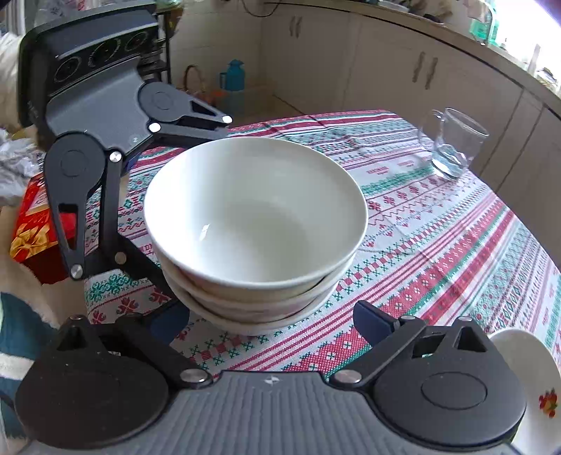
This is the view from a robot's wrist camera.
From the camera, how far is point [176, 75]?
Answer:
~131.5 centimetres
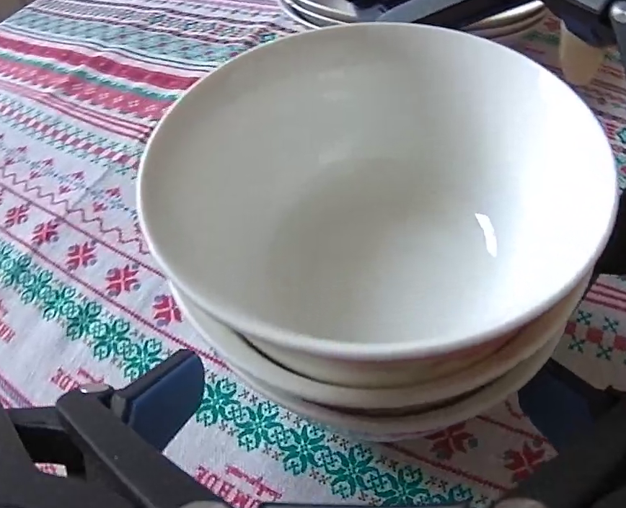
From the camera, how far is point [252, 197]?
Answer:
~15.2 centimetres
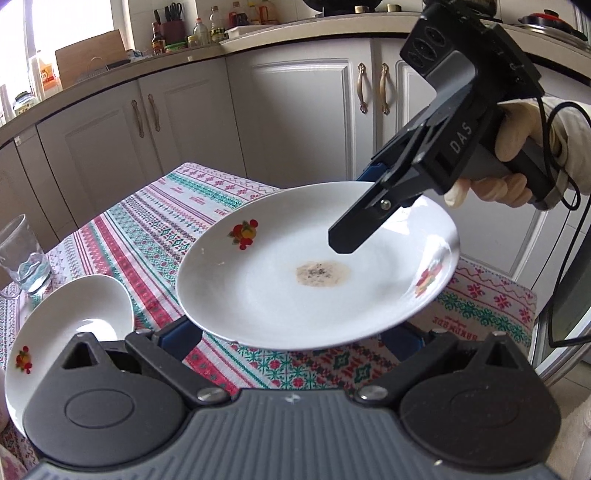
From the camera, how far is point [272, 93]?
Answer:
~86.2 centimetres
